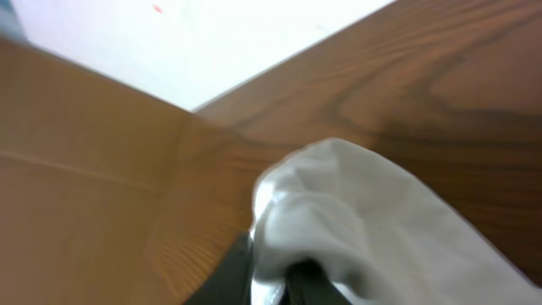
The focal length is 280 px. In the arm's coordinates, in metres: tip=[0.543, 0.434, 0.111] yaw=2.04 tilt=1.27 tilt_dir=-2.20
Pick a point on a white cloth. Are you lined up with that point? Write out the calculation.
White cloth: at (429, 271)
Where the gripper would land if lowered vertically: (424, 280)
Offset right in the picture ≈ 0.002 m
Offset up in the picture ≈ 0.004 m
Picture right, in the arm's axes = (cos(yaw), sin(yaw)) = (cos(2.04), sin(2.04)) = (-0.452, 0.892)
Picture up, in the arm's axes = (-sin(yaw), cos(yaw)) = (-0.892, -0.452)
Move = offset right × picture right + offset up × picture up = 0.002 × (-0.452, 0.892) + 0.004 × (-0.892, -0.452) = (-0.004, 0.000) m
New position = tip + move = (0.543, 0.434) + (-0.004, 0.000) = (0.539, 0.434) m
Length of the move = √((-0.004)² + 0.000²) = 0.004 m
Lined up (within 0.02 m)? 0.004 < 0.02, so yes
